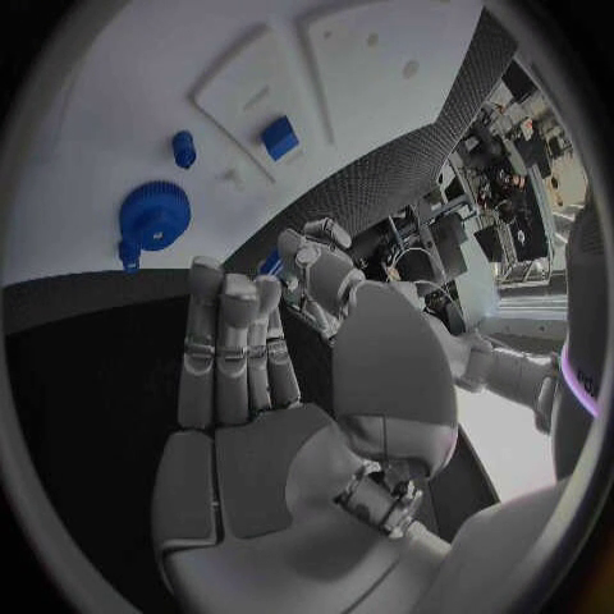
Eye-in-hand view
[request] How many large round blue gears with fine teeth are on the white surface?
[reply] There is one large round blue gear.
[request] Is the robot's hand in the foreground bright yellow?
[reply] No, it's grey.
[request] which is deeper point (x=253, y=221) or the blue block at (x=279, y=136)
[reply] Point (x=253, y=221).
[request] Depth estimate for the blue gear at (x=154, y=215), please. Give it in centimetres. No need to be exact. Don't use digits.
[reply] Nine centimetres.
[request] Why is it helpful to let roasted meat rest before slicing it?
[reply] Resting helps the meat keep more of its juices when it is cut.
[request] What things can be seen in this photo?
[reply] I can see grey robot hands, several blue plastic parts on a white surface, a dark textured edge, and cluttered equipment in the background.
